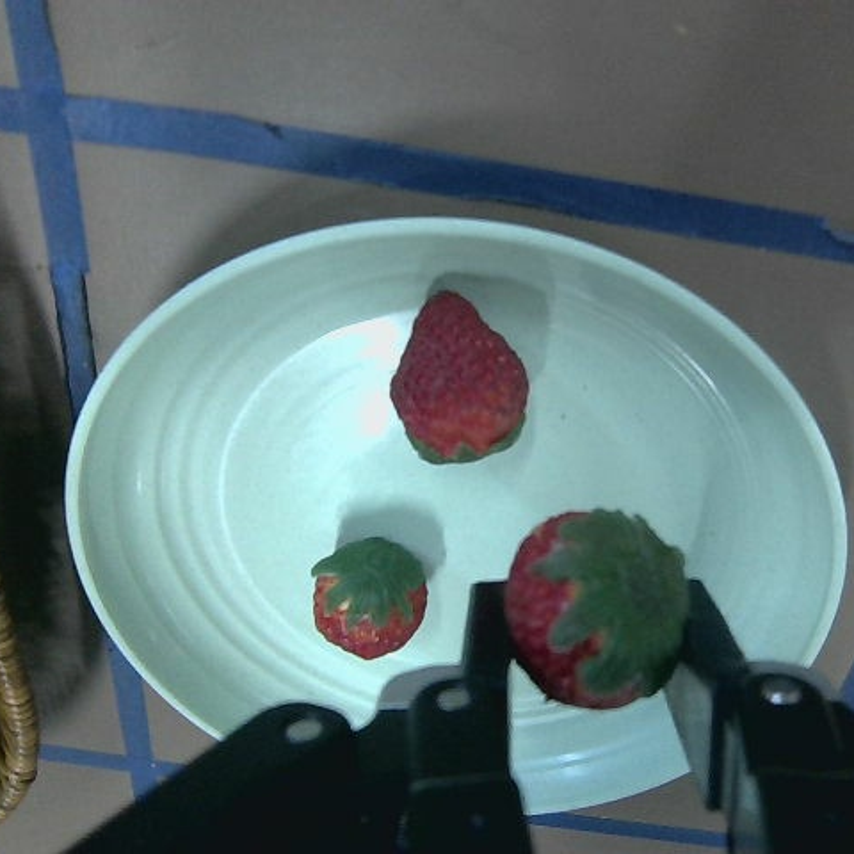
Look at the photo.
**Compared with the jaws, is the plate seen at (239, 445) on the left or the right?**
Going by the photo, left.

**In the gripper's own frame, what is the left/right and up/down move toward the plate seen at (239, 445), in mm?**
The gripper should go 88 millimeters to the left and 21 millimeters up.

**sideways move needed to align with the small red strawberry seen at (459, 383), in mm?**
I'd say 28 millimeters to the left.

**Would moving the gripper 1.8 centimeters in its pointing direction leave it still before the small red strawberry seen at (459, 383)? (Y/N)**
Y

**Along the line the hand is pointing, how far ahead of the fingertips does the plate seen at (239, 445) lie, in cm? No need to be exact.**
6 centimeters or so.

